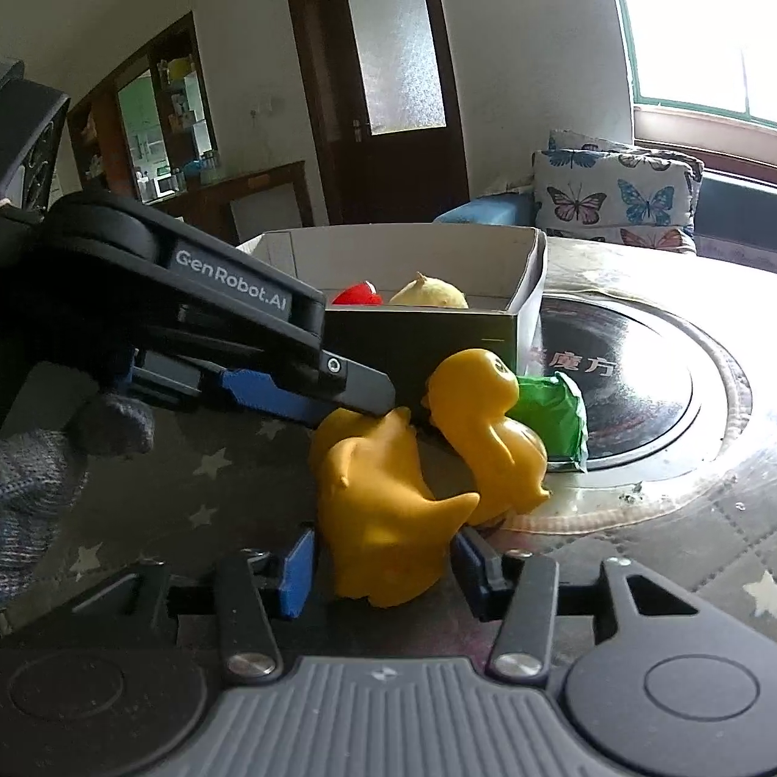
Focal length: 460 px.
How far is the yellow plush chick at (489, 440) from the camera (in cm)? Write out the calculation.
Real size ≈ 6.8 cm
Opposite edges: (456, 353), (517, 512)
Size in the image = √((517 - 456)² + (512 - 353)²) = 170 px
Depth = focal length × real size / size in the image = 460 × 6.8 / 170 = 18.4 cm
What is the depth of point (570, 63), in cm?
130.2
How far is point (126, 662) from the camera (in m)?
0.051
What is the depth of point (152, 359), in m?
0.165
